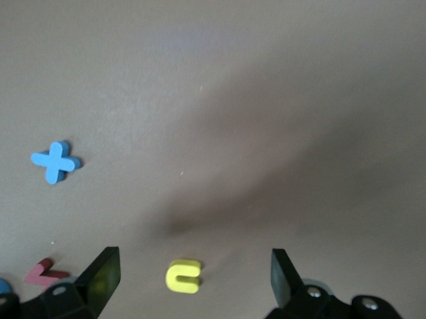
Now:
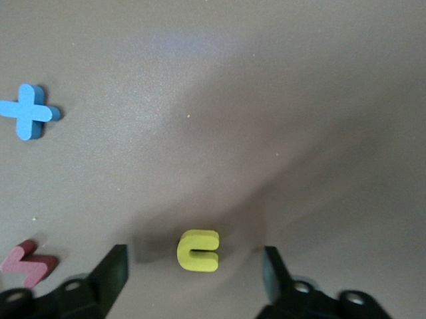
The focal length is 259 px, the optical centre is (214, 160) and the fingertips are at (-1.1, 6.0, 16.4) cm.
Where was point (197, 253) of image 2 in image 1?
[181, 278]
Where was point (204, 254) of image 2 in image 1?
[187, 279]
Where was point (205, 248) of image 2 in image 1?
[188, 275]
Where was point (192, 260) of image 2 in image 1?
[178, 284]
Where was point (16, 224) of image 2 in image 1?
[38, 247]
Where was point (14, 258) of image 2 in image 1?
[34, 273]
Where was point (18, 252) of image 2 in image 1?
[38, 269]
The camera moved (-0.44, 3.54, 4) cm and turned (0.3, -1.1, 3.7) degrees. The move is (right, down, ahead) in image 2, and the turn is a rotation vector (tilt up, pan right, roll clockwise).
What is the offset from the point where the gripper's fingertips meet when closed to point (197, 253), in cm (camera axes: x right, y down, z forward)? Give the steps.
Match in image 1: (181, 278)
Lens distortion: small
Corrected for the turn = (181, 278) rotated by (-0.3, 1.1, -3.7) degrees = (194, 281)
Disparity in y = 281 − 253 = 28 px
Pixels from centre = 281 − 160 = 121 px
Depth = (focal length × move down − pixels from centre × move ahead) / disparity = (259 × 3.54 − 121 × 4) / 28 = (916.86 − 484) / 28 = 432.86 / 28 = 15.5 cm
Right of the camera = (x − centre x) × depth / focal length = (197 − 214) × 15.5 / 259 = -1.0 cm
Down from the camera = (y − centre y) × depth / focal length = (253 − 160) × 15.5 / 259 = 5.6 cm
Offset = (right, down, depth) − fingertips = (-1.0, 5.6, 15.5) − (-1.1, 6.0, 16.4) = (0.1, -0.4, -0.9) cm
Between the fingers? yes
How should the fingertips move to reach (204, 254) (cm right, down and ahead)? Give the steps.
Match in image 1: (187, 279)
Lens distortion: small
Corrected for the turn = (187, 279) rotated by (-0.3, 1.1, -3.7) degrees = (200, 282)
Disparity in y = 282 − 254 = 28 px
Pixels from centre = 282 − 160 = 122 px
Depth = (focal length × move down − pixels from centre × move ahead) / disparity = (259 × 3.54 − 122 × 4) / 28 = (916.86 − 488) / 28 = 428.86 / 28 = 15.3 cm
Right of the camera = (x − centre x) × depth / focal length = (204 − 214) × 15.3 / 259 = -0.6 cm
Down from the camera = (y − centre y) × depth / focal length = (254 − 160) × 15.3 / 259 = 5.6 cm
Offset = (right, down, depth) − fingertips = (-0.6, 5.6, 15.3) − (-1.1, 6.0, 16.4) = (0.5, -0.4, -1.1) cm
Between the fingers? yes
